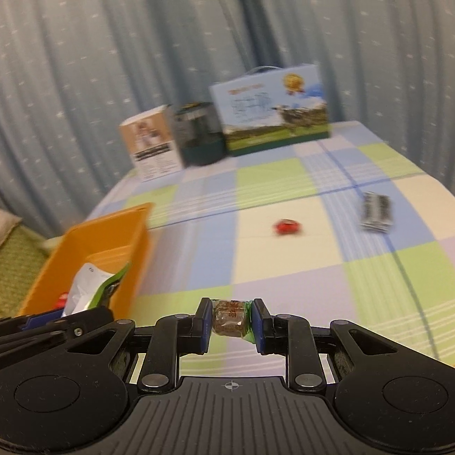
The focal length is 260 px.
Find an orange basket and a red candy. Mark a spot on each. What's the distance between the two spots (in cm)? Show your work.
Orange basket: pixel (112, 240), depth ≈ 48.3 cm
Red candy: pixel (285, 226), depth ≈ 38.4 cm
Offset in the image plane ≈ 31.5 cm
Depth offset = 48.3 - 38.4 = 9.9 cm
Straight-line distance = √(offset in the image plane² + depth offset²) = √(31.5² + 9.9²) = 33.0 cm
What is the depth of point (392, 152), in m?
0.491
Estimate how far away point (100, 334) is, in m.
0.080
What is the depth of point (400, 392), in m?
0.046
